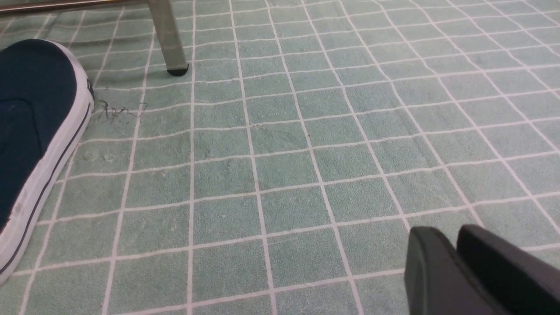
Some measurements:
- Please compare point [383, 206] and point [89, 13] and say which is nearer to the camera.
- Point [383, 206]
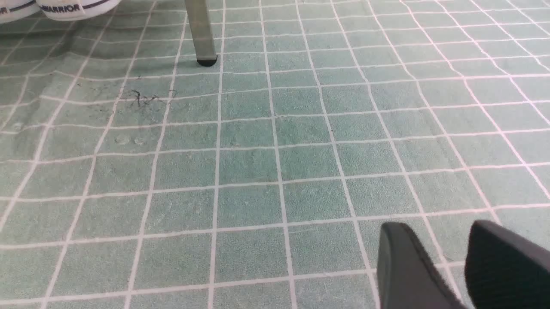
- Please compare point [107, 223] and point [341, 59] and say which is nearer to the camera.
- Point [107, 223]
